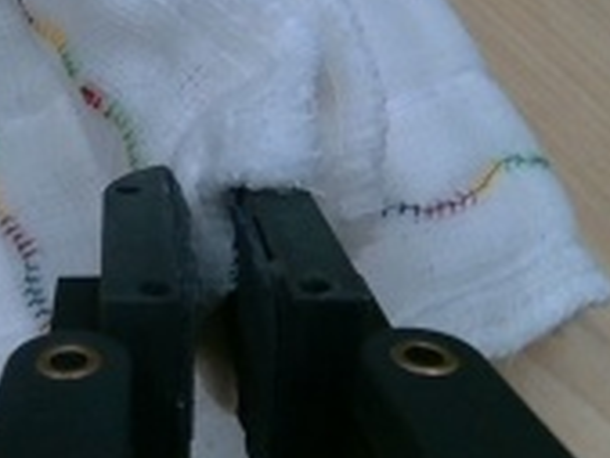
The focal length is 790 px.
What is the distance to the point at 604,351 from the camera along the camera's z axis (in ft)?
0.591

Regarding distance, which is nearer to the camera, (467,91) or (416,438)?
(416,438)

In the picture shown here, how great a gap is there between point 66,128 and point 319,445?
0.390 feet

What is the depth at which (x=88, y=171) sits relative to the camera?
168 mm

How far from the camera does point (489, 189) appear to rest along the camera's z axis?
0.153 m

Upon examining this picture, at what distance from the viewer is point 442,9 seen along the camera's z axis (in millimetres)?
180

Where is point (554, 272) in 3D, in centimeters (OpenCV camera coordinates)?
(4.2, 0.7, 14.9)

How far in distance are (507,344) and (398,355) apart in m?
0.075

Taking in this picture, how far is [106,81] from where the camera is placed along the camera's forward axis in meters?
0.121

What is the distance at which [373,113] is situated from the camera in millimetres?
111

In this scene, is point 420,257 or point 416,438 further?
point 420,257

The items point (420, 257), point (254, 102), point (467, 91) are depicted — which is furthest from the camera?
point (467, 91)

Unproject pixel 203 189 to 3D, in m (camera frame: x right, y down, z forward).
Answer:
(-0.014, -0.005, 0.103)

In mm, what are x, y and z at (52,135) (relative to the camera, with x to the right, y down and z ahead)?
(-58, -21, 172)

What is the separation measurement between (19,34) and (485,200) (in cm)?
11.5

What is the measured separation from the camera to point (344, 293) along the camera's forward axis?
0.074m

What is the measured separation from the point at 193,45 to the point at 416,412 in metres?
0.071

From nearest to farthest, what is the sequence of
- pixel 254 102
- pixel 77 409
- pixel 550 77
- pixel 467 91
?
pixel 77 409 < pixel 254 102 < pixel 467 91 < pixel 550 77

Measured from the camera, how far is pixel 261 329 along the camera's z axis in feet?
0.258

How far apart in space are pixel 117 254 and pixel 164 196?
0.046ft

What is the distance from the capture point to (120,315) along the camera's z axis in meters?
0.070

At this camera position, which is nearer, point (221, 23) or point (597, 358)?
point (221, 23)
